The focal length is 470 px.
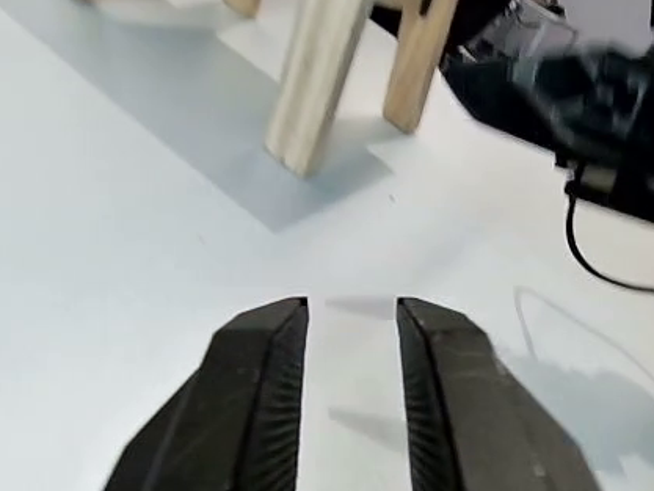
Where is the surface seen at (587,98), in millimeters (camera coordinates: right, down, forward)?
(107, -61, 197)

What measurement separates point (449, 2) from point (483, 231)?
0.201 m

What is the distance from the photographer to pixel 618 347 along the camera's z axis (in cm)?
32.2

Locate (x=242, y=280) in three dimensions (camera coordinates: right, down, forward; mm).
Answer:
(-40, 17, 225)

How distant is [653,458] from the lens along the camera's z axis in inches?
9.79

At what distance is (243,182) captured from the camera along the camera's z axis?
283 mm

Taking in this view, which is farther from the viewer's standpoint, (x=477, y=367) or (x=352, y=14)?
(x=352, y=14)

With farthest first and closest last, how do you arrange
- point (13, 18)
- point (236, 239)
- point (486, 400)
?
1. point (13, 18)
2. point (236, 239)
3. point (486, 400)

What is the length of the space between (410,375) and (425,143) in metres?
0.405

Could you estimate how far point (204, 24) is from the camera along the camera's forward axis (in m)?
0.444

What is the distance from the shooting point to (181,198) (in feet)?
0.822

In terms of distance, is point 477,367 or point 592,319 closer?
point 477,367

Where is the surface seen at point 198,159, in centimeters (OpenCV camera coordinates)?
(-7.4, -4.9, 28.2)

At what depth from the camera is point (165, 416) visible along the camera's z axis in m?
0.063

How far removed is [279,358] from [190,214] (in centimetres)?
18.3

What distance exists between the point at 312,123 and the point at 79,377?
0.201m

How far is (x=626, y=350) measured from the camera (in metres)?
0.323

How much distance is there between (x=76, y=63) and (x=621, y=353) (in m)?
0.402

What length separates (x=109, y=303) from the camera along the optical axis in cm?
18.4

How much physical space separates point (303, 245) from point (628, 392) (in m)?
0.223

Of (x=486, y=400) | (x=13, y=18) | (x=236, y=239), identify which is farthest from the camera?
(x=13, y=18)

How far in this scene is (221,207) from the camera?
0.259 metres

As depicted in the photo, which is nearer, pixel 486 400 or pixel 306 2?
pixel 486 400
